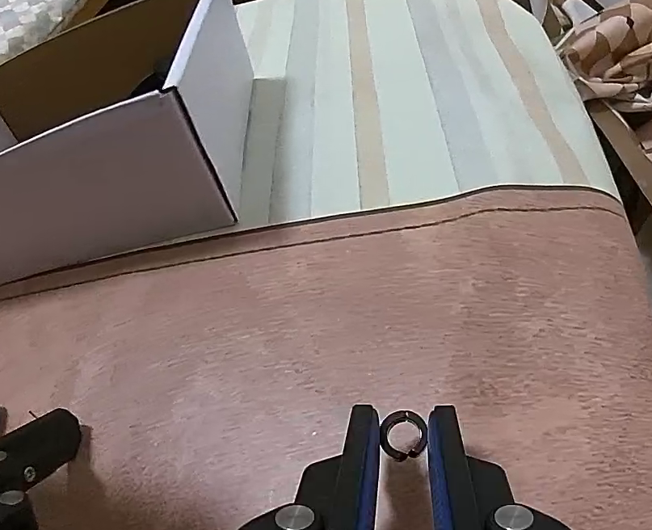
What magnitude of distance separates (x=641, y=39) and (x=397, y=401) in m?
0.615

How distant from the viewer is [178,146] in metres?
0.169

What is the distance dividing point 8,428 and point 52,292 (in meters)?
0.066

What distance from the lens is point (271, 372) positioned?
161 millimetres

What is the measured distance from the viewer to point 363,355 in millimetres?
158

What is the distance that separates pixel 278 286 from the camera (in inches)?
7.15

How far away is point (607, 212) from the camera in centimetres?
17.4

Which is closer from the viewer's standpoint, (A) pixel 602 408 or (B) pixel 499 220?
(A) pixel 602 408

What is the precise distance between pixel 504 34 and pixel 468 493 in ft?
0.865

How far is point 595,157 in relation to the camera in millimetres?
197

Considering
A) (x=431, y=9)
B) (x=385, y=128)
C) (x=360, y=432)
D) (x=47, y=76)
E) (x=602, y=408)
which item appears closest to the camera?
(x=360, y=432)

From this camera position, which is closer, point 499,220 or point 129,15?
point 499,220

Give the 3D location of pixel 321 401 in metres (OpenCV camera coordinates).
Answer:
(-0.002, 0.042, 0.151)

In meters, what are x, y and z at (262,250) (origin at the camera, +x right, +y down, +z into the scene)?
(-0.025, -0.006, 0.193)

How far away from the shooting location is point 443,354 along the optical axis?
0.152m

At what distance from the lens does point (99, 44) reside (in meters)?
0.243

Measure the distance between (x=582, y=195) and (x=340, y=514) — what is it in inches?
6.32

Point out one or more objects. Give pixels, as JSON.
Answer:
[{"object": "small dark ring", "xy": [403, 435]}]
